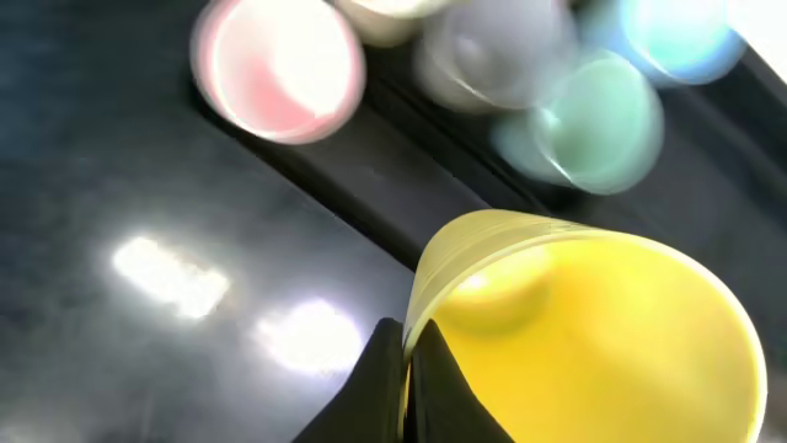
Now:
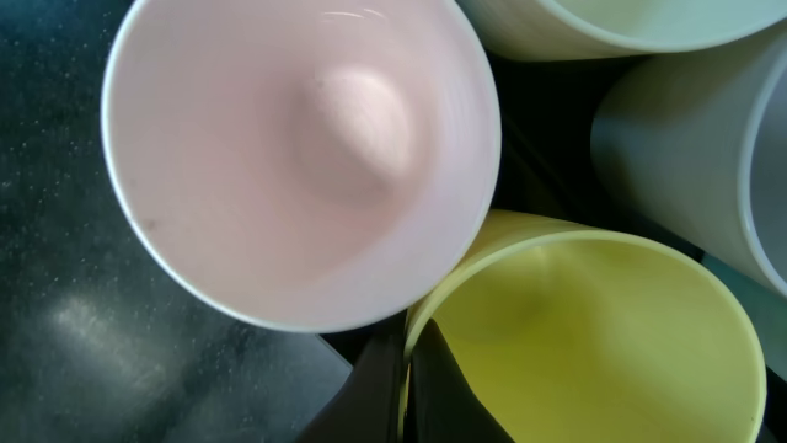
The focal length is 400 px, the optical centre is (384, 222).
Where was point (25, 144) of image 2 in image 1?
[99, 134]
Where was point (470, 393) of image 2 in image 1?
on the gripper
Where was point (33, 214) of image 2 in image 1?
[105, 178]
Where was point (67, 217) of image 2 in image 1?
[128, 177]
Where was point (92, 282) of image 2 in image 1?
[147, 218]
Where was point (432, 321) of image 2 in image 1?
on the gripper
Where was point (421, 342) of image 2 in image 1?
on the gripper
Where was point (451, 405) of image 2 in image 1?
on the gripper
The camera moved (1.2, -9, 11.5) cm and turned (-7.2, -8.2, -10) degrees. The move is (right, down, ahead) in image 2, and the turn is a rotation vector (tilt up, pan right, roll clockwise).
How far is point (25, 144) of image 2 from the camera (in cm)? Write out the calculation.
Same point in image 1: (99, 134)
Lens distortion: small
With the camera's turn undone = (99, 134) rotated by (7.2, 8.2, 10) degrees = (190, 47)
Disparity in x = 190 - 25 = 165 px
Pixels from centre = 190 - 384 = -194 px
Depth = (focal length * move right - pixels from centre * move ahead) / disparity = (400 * 1.2 - (-194) * 11.5) / 165 = (480 - (-2231)) / 165 = 2711 / 165 = 16.4 cm
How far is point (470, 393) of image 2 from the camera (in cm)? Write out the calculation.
Same point in image 1: it moves with the camera, so can't triangulate
Estimated depth ≈ 7.0 cm
